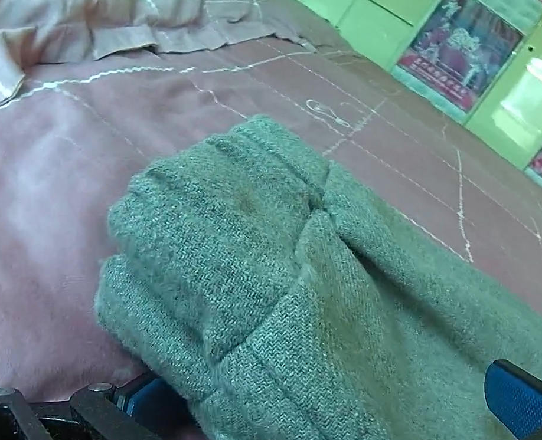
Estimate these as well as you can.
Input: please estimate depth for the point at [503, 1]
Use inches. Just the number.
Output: 60
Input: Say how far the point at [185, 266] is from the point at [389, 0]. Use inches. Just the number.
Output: 75
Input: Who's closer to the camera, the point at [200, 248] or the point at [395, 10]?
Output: point at [200, 248]
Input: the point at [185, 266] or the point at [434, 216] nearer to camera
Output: point at [185, 266]
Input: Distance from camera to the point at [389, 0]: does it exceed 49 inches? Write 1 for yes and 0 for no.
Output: 1
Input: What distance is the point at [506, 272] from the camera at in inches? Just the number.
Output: 14
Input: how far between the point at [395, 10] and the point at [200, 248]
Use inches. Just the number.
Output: 75
